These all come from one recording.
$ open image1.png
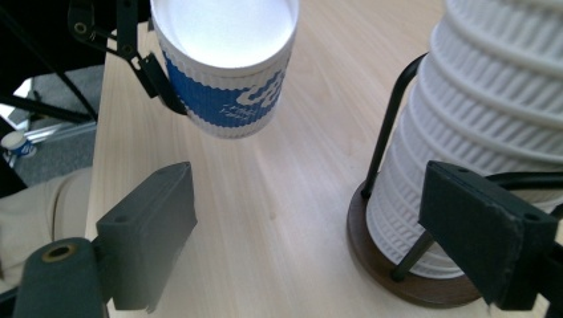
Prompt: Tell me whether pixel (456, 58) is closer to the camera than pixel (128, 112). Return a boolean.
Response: true

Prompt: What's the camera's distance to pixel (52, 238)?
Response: 316 mm

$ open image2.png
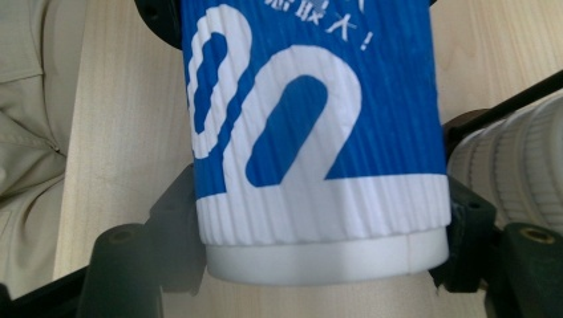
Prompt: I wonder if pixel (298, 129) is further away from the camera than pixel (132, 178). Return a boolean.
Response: false

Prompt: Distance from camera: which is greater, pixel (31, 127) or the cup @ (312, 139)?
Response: pixel (31, 127)

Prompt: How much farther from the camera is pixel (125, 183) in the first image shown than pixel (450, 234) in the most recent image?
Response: 194 mm

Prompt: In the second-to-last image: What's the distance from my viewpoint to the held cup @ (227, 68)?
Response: 118 mm

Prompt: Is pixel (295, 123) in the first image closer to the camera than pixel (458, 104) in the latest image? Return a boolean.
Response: false

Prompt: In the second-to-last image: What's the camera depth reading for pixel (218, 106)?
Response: 144 mm

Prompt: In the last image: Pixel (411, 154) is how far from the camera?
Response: 58 mm

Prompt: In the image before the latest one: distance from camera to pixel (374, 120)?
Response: 297 mm

